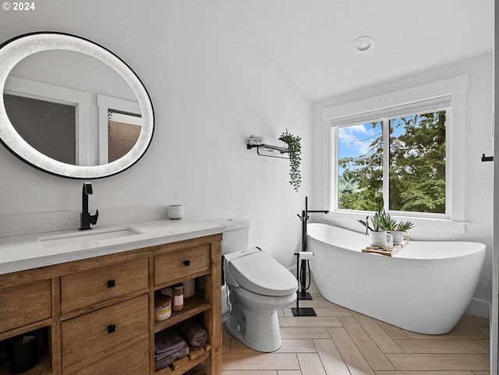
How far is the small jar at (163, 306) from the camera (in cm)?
137.7
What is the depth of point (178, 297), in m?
1.474
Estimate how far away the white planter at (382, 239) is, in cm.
228.1
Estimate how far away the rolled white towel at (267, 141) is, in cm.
250.1
